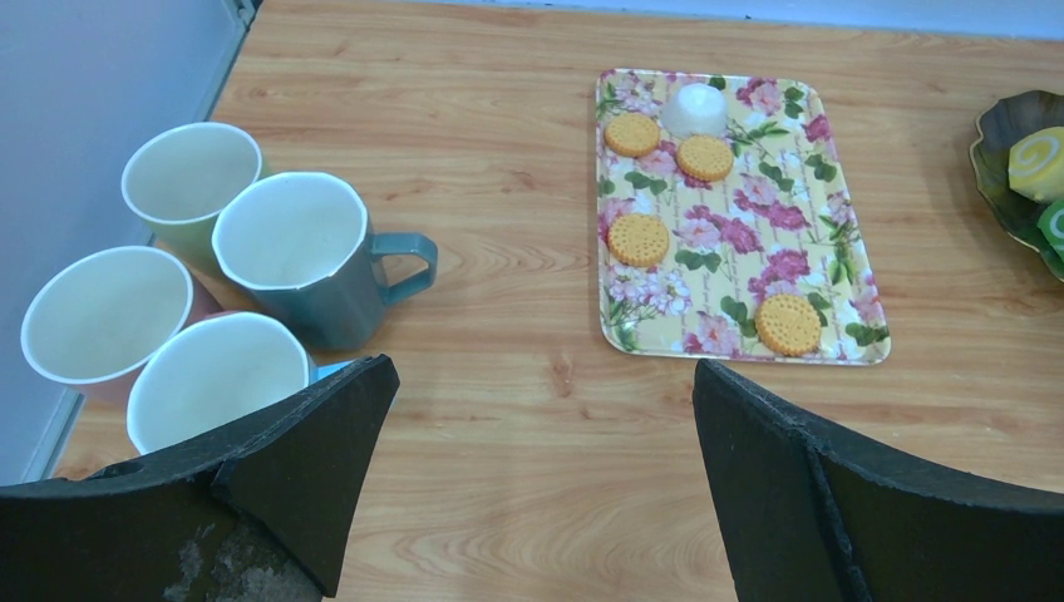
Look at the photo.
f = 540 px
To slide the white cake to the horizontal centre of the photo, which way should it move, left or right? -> left
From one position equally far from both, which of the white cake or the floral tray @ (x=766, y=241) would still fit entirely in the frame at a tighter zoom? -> the white cake
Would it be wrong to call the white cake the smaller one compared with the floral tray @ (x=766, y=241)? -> no
